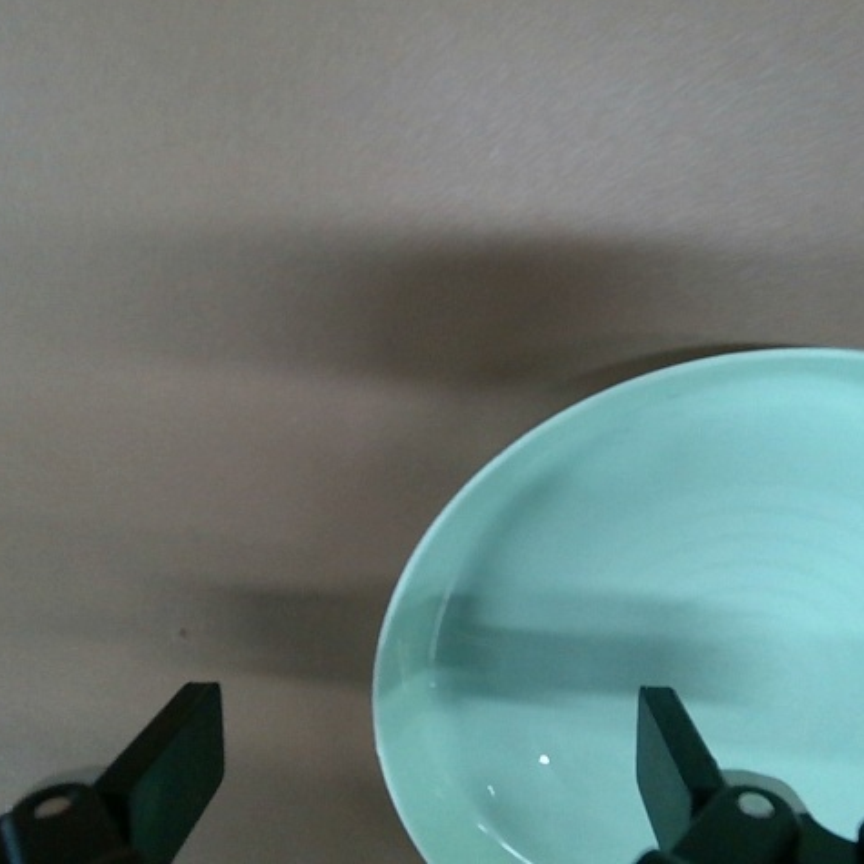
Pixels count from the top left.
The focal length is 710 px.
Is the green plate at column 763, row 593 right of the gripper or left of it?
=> Right.
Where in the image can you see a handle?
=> No handle in this image.
